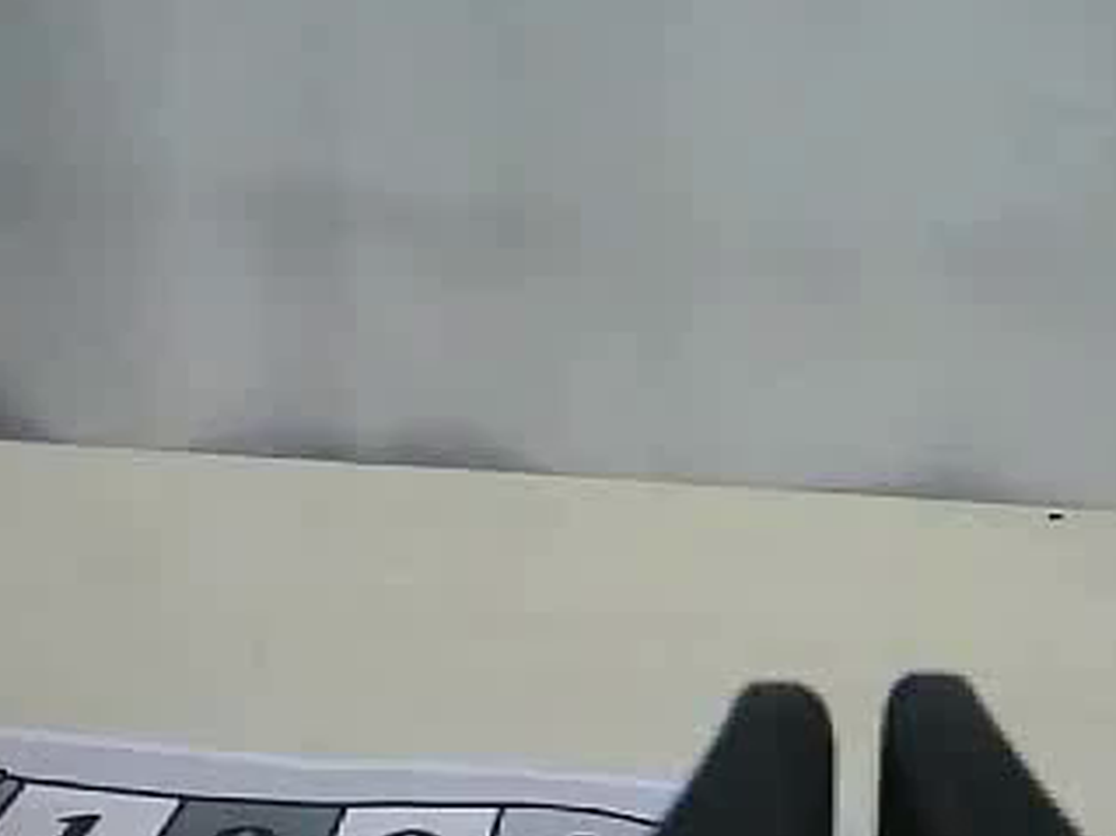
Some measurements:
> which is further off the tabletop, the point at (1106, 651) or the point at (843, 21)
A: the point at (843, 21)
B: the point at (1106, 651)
A: the point at (843, 21)
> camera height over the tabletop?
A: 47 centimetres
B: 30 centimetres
B: 30 centimetres
